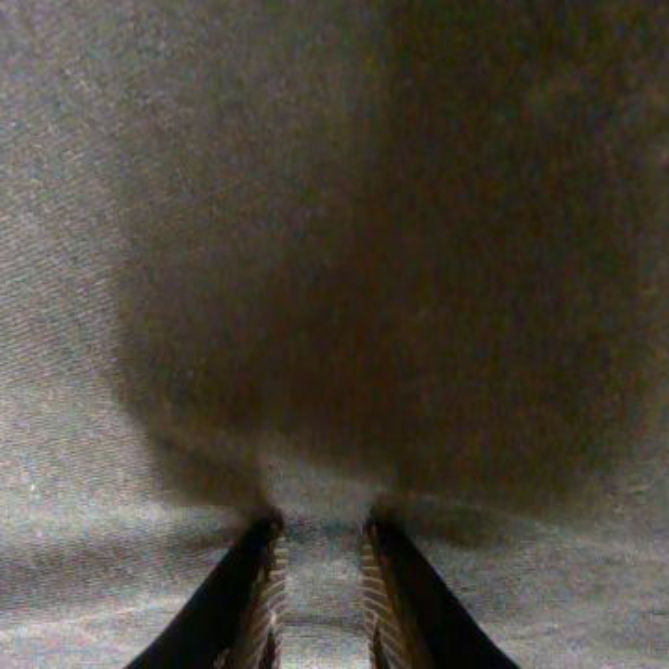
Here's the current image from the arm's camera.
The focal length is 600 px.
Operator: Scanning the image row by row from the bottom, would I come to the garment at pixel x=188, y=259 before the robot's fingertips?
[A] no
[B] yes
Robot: A
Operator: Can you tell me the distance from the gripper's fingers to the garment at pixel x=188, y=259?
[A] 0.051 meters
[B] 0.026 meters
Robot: A
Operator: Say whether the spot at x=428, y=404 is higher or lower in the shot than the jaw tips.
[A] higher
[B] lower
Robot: A
